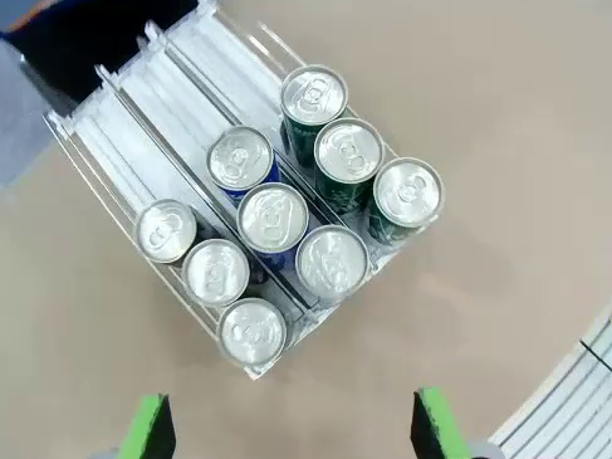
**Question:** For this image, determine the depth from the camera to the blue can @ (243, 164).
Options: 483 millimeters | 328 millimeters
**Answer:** 328 millimeters

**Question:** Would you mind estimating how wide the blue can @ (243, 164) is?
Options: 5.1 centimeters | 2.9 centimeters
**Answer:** 5.1 centimeters

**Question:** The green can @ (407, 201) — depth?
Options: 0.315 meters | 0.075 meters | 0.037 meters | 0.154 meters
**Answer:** 0.315 meters

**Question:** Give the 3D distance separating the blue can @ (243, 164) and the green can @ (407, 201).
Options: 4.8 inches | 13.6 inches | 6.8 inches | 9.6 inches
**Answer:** 4.8 inches

